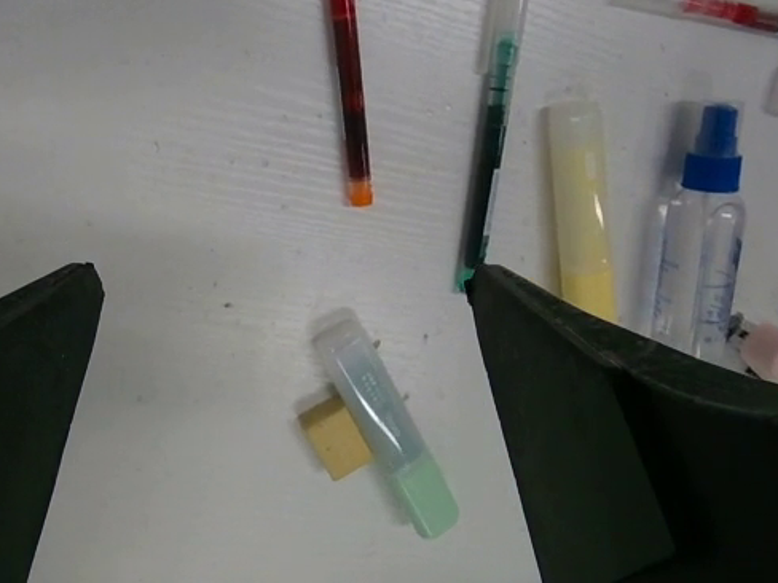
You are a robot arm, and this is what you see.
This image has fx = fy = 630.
If a robot correctly reported which side of the tan eraser at <330, 430> the pink highlighter at <774, 352> is on, what did it report, right or left? Format: JSON

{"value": "right"}

Starting at the pink highlighter at <774, 352> and applying the offset to the green highlighter at <356, 368> twice, on which side of the green highlighter at <356, 368> do you land, left or right? Format: JSON

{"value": "left"}

